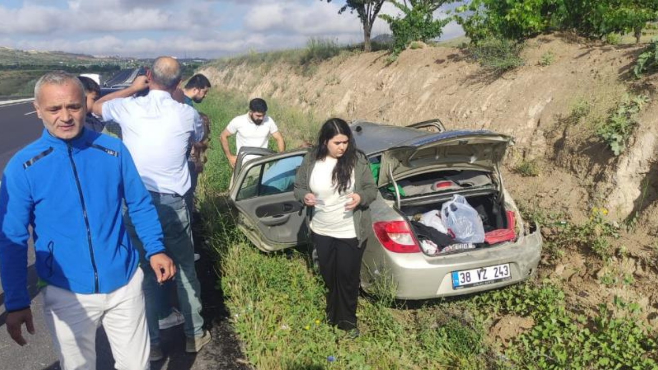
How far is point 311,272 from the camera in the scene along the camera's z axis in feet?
15.1

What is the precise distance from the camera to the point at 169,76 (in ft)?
10.9

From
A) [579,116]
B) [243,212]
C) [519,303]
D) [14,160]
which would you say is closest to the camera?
[14,160]

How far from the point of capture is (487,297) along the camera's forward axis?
161 inches

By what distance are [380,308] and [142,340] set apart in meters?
1.87

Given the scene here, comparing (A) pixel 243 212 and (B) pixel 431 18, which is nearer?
(A) pixel 243 212

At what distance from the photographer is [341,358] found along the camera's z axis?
10.8 feet

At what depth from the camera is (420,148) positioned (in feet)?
12.3

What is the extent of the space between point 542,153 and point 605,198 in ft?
4.82

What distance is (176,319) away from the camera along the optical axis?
3898 mm

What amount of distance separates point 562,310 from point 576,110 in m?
3.36

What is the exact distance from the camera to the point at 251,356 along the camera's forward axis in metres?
3.38

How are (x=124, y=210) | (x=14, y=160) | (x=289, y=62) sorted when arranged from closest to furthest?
(x=14, y=160), (x=124, y=210), (x=289, y=62)

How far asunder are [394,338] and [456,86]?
22.1 feet

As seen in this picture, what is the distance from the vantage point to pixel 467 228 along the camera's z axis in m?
4.02

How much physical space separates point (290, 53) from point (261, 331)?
75.2 ft

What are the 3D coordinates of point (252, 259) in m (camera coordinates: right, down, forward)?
(-0.76, 0.74, 4.63)

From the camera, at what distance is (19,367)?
3.37 m

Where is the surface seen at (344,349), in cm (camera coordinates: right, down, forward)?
(11, 120, 340)

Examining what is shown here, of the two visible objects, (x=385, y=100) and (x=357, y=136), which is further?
(x=385, y=100)

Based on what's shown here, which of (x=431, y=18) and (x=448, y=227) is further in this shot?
(x=431, y=18)

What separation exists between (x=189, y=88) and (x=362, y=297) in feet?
9.04

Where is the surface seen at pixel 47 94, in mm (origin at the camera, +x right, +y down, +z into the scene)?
(-1275, -410, 2117)
